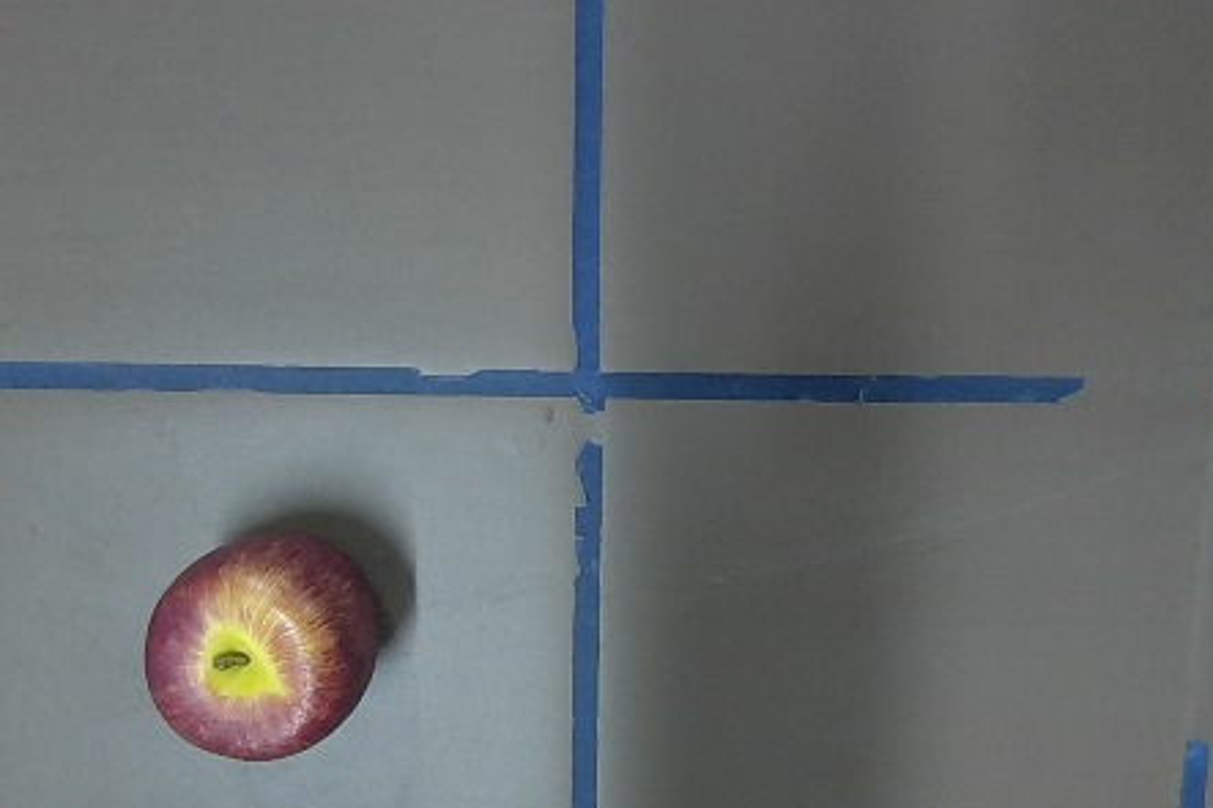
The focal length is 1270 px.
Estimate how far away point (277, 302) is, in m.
0.467
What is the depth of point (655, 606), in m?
0.485
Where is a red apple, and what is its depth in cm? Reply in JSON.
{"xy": [264, 639], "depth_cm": 42.2}
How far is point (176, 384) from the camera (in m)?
0.470
